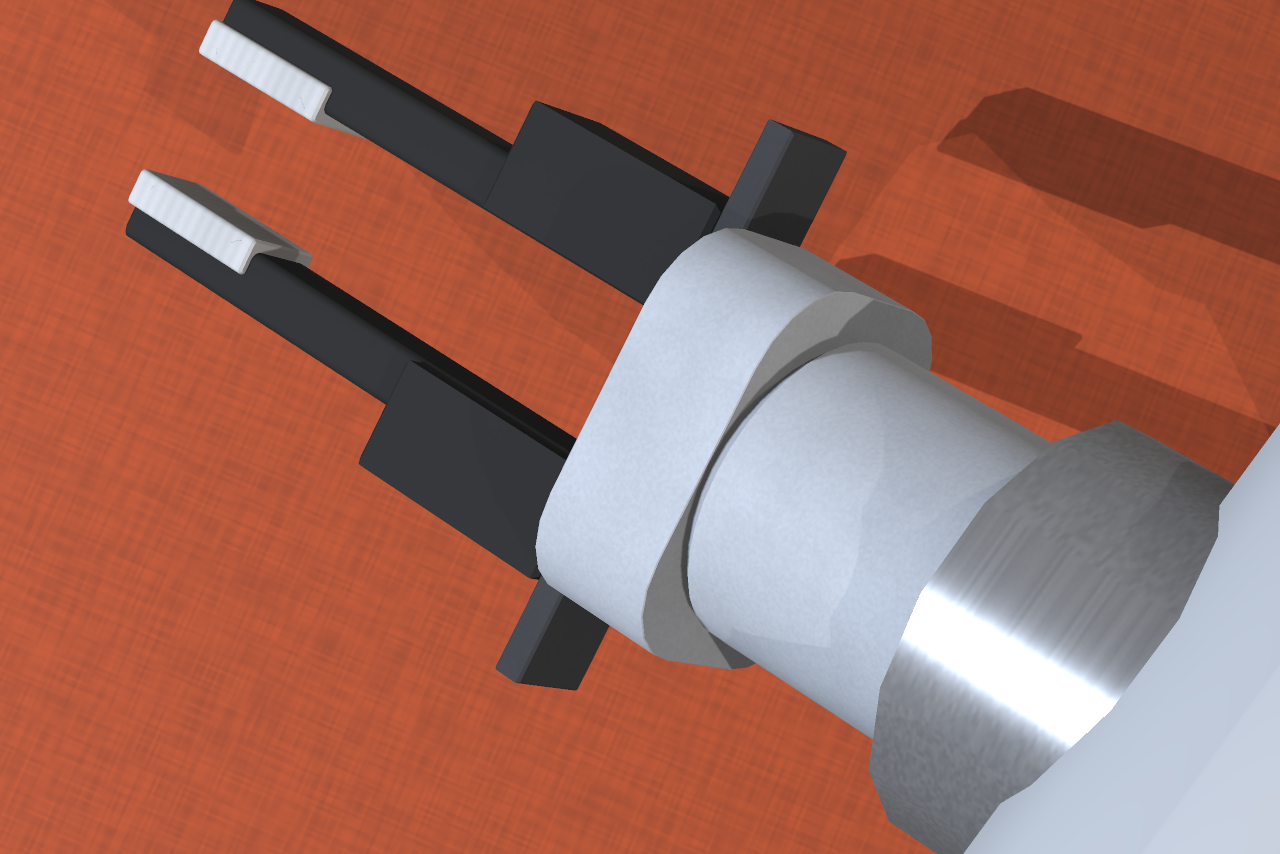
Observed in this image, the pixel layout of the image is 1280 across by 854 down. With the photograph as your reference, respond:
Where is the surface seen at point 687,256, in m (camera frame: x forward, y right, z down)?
(0.662, 0.008, -0.029)

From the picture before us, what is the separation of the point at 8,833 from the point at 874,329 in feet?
0.94

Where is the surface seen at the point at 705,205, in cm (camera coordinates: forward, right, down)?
(67.8, 1.1, -3.8)

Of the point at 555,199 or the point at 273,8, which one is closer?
the point at 555,199

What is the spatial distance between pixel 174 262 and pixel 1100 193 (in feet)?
0.80

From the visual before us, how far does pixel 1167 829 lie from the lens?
570 millimetres

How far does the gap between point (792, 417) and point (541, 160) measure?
8.1cm

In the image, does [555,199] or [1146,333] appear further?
[1146,333]

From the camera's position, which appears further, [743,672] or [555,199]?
[743,672]

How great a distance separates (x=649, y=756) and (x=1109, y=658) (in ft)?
0.94

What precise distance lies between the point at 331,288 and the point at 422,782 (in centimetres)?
17.1

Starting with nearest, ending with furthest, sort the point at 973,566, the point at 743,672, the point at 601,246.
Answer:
1. the point at 973,566
2. the point at 601,246
3. the point at 743,672

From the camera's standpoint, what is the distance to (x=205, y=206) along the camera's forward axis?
0.74 meters

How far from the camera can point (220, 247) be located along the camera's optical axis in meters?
0.74

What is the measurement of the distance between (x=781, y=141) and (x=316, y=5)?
0.816 ft

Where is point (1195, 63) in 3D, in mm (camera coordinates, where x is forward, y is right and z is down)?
(897, 126, -83)

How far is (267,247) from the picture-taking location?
2.415 ft

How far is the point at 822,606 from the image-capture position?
63.7 cm

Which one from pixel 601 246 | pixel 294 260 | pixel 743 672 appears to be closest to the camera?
pixel 601 246

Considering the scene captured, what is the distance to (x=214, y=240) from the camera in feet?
2.42

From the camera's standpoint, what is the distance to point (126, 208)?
88.9cm

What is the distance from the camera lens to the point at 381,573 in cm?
87.7

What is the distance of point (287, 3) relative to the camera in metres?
0.90
